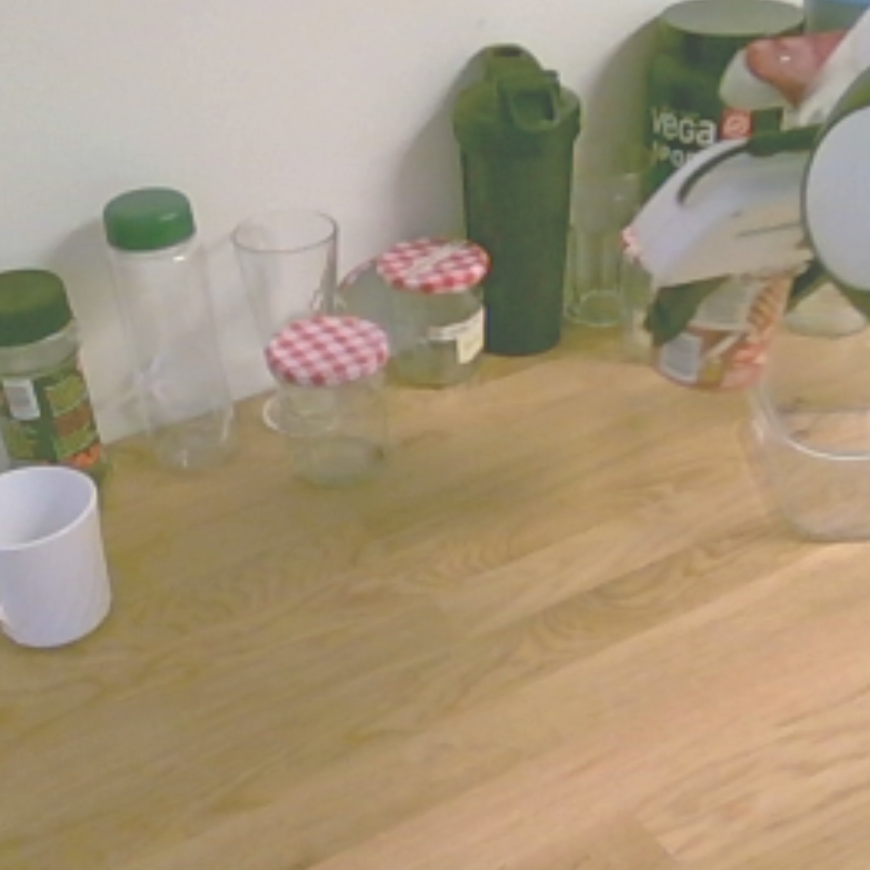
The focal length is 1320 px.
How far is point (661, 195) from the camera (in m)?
0.616
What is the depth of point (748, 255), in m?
0.643
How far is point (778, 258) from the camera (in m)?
0.660
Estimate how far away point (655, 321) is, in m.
0.743
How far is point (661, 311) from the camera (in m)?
0.731
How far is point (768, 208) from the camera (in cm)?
60.0
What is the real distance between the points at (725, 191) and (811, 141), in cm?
4.4
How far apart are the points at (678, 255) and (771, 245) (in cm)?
5.7
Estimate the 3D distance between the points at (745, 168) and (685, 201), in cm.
3.0
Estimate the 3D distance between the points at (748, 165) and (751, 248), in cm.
5.9
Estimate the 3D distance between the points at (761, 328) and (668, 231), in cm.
17.8
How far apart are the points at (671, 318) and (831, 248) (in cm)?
24.7
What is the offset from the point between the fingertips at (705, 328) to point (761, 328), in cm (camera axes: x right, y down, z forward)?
3.4, 0.0, 0.1
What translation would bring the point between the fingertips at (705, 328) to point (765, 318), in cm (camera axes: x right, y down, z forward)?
3.4, -0.5, -0.3
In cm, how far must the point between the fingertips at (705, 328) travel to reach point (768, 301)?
3.9
